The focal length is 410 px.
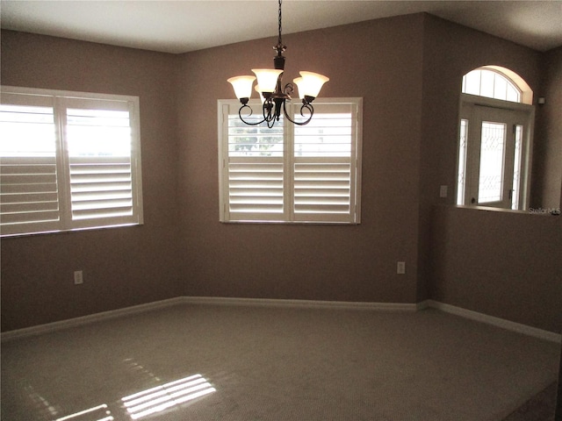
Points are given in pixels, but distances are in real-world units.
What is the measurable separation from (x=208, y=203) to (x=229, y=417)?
7.37 ft

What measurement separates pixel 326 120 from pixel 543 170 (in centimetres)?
302

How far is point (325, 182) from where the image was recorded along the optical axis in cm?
390

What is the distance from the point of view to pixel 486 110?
4398 millimetres

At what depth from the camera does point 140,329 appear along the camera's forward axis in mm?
3623

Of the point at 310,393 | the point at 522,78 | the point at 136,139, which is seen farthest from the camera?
the point at 522,78

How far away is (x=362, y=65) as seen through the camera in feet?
12.3

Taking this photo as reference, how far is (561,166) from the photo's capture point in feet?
15.6

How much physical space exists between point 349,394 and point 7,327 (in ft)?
9.31

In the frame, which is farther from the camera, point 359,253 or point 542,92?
point 542,92

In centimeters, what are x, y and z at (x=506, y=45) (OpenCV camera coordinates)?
(242, -178, 441)

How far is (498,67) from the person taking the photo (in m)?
4.41

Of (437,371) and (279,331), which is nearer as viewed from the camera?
(437,371)

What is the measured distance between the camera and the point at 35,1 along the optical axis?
2770mm

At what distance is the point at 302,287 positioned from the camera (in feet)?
13.4

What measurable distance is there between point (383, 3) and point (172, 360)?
3203 mm

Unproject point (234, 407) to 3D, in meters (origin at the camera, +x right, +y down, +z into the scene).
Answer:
(-0.28, 1.16, 2.43)

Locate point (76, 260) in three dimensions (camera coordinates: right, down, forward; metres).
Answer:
(-1.85, 0.45, 3.71)

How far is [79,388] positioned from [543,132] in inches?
216

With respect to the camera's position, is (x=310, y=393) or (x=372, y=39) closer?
(x=310, y=393)

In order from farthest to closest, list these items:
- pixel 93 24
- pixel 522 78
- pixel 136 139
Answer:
pixel 522 78, pixel 136 139, pixel 93 24

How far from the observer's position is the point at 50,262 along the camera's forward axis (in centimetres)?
359

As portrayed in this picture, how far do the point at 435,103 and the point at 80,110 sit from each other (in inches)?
126
